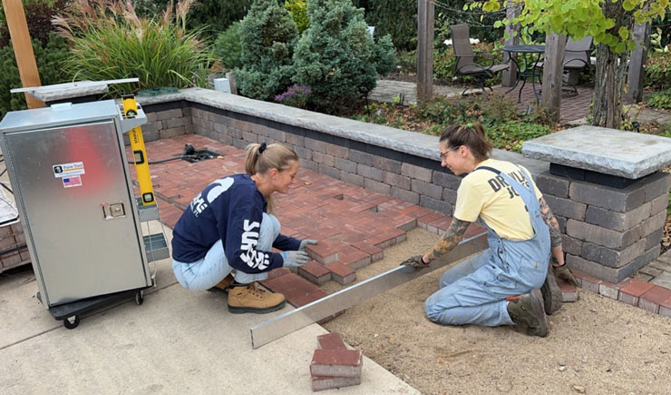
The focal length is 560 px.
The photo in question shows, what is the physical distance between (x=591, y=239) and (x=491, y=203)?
0.87 meters

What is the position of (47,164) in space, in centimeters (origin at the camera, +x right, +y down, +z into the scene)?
(-141, -16, 276)

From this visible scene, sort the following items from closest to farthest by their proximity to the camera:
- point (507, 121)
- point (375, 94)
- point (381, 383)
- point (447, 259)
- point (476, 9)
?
point (381, 383)
point (447, 259)
point (507, 121)
point (375, 94)
point (476, 9)

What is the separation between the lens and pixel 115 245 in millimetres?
3029

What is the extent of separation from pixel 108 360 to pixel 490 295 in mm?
1937

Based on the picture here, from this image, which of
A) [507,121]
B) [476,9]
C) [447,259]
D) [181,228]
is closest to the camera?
[181,228]

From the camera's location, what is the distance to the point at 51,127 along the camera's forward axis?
2.72 metres

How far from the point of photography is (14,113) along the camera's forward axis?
3.05m

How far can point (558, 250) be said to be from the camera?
3.17 meters

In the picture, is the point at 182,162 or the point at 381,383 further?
the point at 182,162

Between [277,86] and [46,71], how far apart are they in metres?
2.80

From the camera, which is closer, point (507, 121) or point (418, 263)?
point (418, 263)

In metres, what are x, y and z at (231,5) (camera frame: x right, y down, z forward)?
(-2.55, -4.70, 13.81)

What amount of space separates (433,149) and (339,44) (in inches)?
109

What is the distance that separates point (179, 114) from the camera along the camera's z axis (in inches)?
279

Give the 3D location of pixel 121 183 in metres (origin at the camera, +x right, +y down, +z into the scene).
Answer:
(-1.11, -0.07, 2.92)

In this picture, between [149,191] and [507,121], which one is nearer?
[149,191]

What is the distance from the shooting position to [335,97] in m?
6.55

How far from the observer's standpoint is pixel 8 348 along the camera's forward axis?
2.92 metres

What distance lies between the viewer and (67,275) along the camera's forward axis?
3.00 m

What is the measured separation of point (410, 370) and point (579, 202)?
1.43 meters

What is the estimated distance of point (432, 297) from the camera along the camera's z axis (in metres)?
3.05

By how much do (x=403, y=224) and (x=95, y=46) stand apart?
15.8 feet
